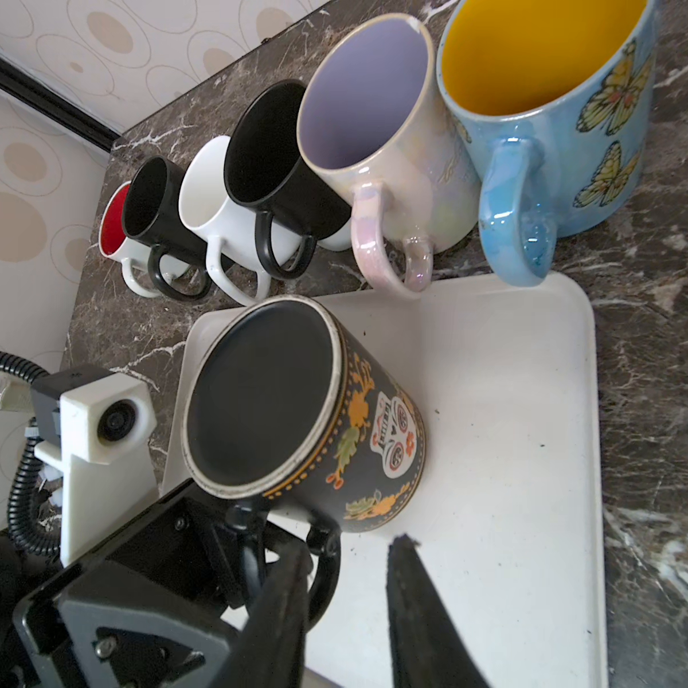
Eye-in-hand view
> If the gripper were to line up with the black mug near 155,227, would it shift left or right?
Looks like left.
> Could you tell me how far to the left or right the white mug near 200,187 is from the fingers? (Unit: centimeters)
Roughly 13.3 cm left for the white mug near 200,187.
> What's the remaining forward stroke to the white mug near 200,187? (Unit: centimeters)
Approx. 32.3 cm.
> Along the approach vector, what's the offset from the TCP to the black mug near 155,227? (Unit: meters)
0.303 m more.
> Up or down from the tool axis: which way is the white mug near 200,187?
In gripper coordinates, the vertical direction toward the white mug near 200,187 is up.
